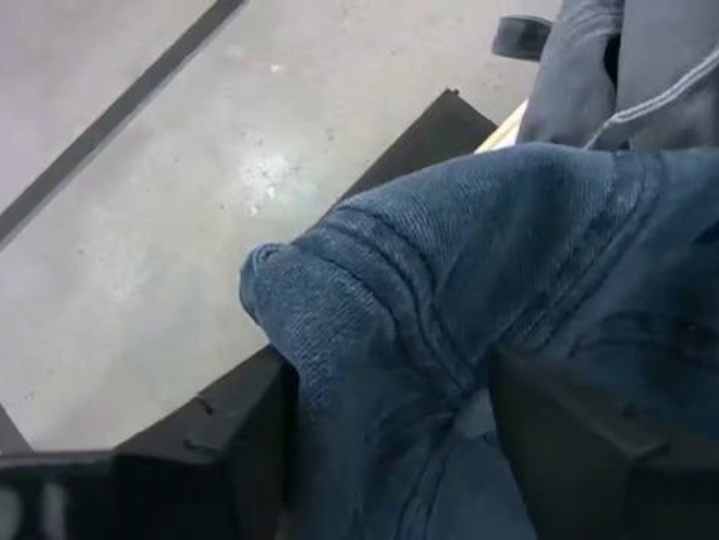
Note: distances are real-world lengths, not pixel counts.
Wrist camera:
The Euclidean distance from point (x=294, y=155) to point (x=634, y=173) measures 128.5cm.
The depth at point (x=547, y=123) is 17.5cm.
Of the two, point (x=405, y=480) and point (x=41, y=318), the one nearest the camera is point (x=405, y=480).
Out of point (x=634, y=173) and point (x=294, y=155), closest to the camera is point (x=634, y=173).
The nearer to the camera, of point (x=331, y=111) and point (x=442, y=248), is point (x=442, y=248).
